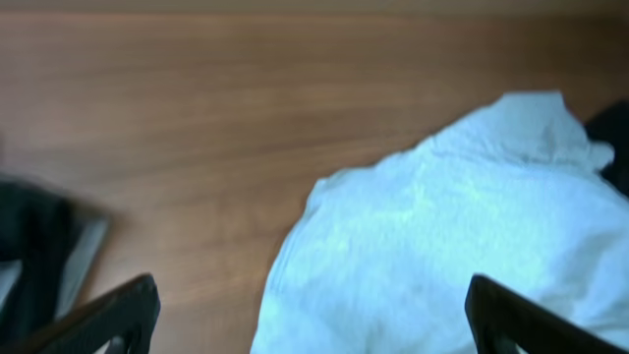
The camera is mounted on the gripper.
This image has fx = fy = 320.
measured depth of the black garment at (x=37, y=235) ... 9.4 in
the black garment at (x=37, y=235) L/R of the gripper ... left
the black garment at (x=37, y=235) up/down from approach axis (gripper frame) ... down: 2.9 in
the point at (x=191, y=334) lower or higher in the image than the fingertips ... lower
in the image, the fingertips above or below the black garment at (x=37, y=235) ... below
